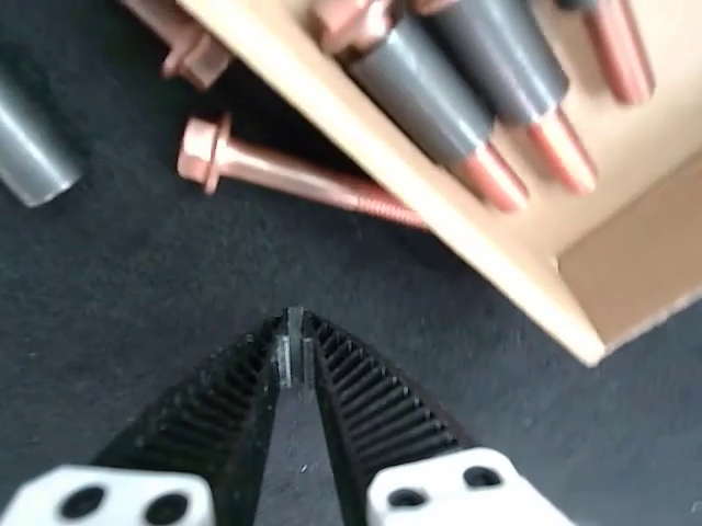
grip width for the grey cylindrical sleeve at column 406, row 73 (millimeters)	18
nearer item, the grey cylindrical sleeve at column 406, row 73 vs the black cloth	grey cylindrical sleeve
